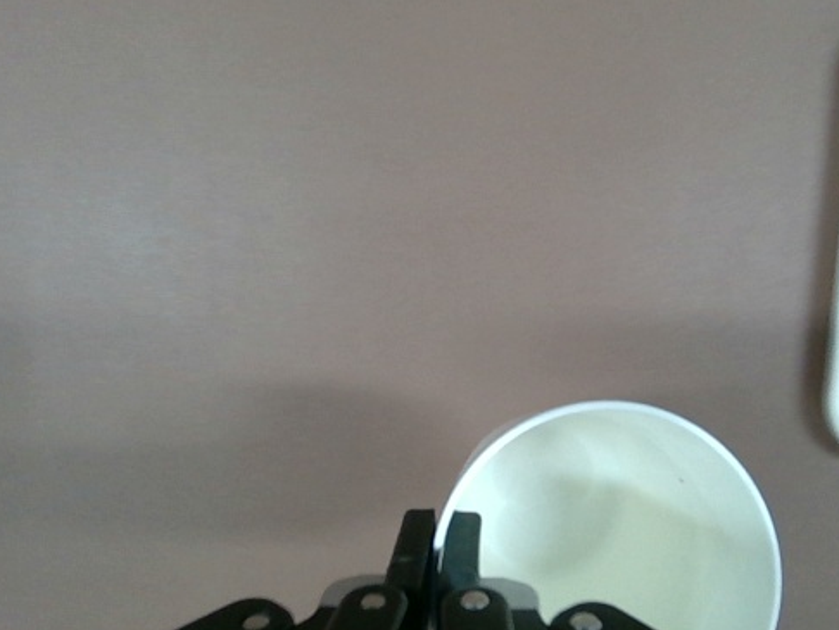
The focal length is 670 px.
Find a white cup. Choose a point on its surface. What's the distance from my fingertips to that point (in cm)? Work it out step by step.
Where the fingertips would meet: pixel (440, 574), depth ≈ 16.4 cm
White cup: pixel (608, 503), depth ≈ 21.8 cm
Ahead = object depth - fingertip depth = 21.8 - 16.4 = 5.4 cm
Right of the fingertips ≈ 5.2 cm
Down from the fingertips ≈ -0.3 cm
Straight-line distance = √(ahead² + right² + down²) = √(5.4² + 5.2² + (-0.3)²) = 7.5 cm
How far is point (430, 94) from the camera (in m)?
0.316
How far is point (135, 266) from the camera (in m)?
0.312
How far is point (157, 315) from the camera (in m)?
0.314
